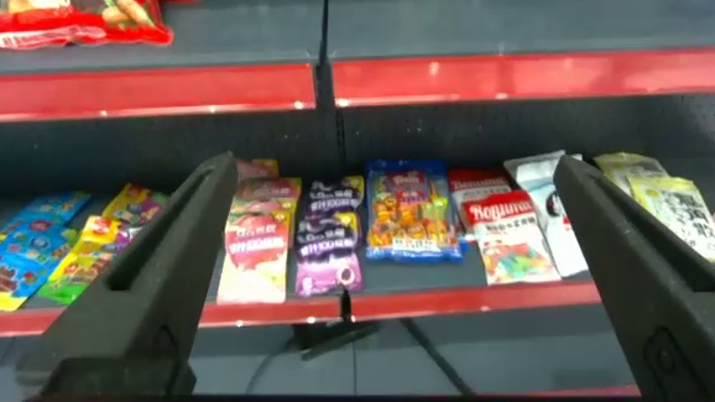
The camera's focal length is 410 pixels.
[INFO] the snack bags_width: 15 cm
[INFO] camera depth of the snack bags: 73 cm
